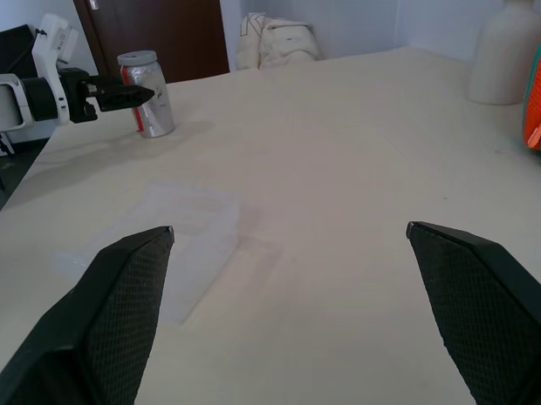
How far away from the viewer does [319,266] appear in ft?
0.866

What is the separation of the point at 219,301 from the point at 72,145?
400 millimetres

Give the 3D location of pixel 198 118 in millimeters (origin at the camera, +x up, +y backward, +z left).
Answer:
(136, -559, 117)

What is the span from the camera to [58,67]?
0.396 m

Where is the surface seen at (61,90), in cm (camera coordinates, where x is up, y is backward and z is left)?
(13.0, -39.1, 24.1)

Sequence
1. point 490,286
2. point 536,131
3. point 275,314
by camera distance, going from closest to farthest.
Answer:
point 490,286
point 275,314
point 536,131

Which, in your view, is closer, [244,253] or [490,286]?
[490,286]

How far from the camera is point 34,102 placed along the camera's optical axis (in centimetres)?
38.0

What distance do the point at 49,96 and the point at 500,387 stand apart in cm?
46.4

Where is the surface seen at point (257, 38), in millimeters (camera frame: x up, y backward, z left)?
(620, -1299, 48)

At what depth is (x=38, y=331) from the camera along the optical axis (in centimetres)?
5.6

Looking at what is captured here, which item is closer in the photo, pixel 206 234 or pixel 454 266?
pixel 454 266

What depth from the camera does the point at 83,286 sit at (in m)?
0.065

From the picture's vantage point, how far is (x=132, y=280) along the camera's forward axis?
7.2 cm

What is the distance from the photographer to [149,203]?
337 mm

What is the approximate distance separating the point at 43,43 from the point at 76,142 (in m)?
0.165

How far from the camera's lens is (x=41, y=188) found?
0.402 meters

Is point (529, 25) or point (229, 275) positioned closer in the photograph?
point (229, 275)

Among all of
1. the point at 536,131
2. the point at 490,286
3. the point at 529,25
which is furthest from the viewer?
the point at 529,25

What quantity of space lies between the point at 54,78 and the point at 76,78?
2.4 centimetres

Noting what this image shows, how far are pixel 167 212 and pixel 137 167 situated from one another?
0.132m

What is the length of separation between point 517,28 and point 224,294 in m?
0.531

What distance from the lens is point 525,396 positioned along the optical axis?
60 mm
